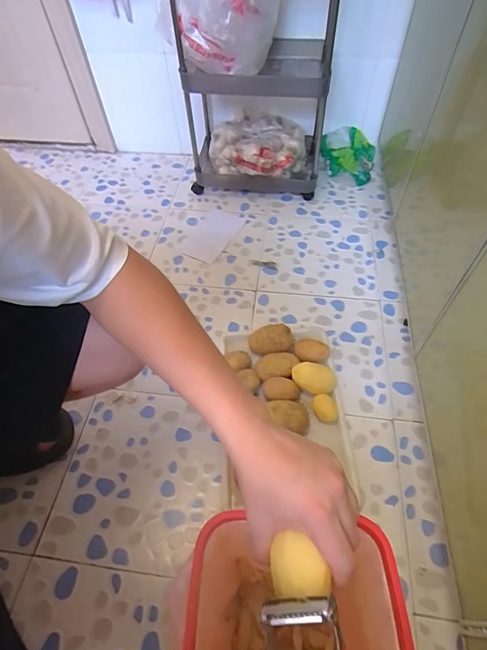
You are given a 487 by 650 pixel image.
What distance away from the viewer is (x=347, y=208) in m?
1.13

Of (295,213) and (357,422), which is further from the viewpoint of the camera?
(295,213)

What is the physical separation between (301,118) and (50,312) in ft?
3.29

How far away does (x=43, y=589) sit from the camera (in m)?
0.59

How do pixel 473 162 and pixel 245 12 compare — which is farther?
pixel 473 162

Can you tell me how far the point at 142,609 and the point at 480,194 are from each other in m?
1.29

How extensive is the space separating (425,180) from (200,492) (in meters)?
1.12

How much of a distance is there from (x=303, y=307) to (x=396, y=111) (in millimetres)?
806

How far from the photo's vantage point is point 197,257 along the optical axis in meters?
1.00

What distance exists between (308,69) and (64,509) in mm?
1169

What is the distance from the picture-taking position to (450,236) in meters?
1.05

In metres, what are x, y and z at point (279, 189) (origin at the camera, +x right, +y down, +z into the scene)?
(0.109, -0.411, 1.118)

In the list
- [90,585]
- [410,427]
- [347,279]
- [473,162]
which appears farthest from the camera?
[473,162]

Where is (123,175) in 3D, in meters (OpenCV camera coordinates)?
(-0.393, -0.494, 1.216)

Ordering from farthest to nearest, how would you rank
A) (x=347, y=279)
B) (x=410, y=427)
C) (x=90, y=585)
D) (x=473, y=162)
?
(x=473, y=162)
(x=347, y=279)
(x=410, y=427)
(x=90, y=585)

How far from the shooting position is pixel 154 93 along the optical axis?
1120mm

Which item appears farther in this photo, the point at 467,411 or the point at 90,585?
the point at 467,411

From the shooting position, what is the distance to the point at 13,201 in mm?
289

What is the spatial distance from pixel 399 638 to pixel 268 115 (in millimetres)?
1215

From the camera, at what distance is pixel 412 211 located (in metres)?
1.12

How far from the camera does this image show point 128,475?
687 mm

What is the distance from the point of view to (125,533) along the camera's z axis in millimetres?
634

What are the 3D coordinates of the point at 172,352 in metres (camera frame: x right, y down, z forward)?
(-0.069, 0.026, 0.365)
